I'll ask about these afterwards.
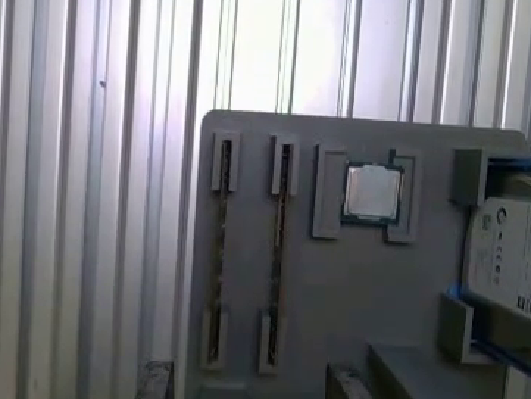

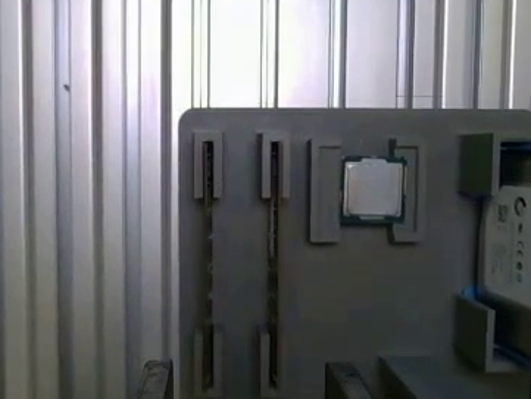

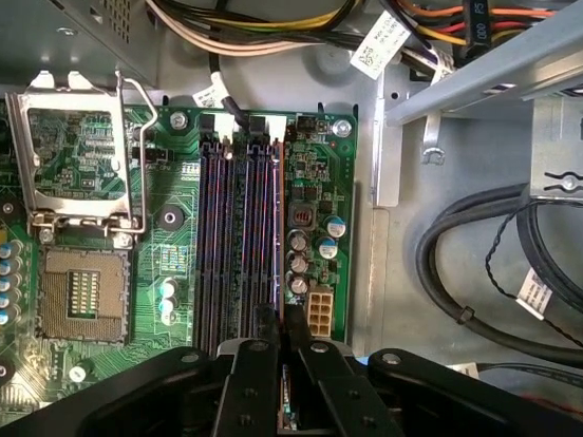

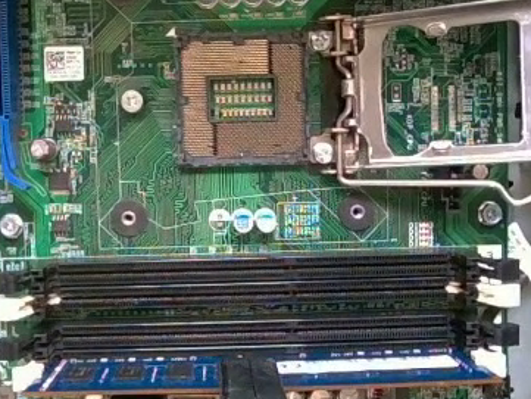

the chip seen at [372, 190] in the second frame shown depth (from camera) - 319mm.
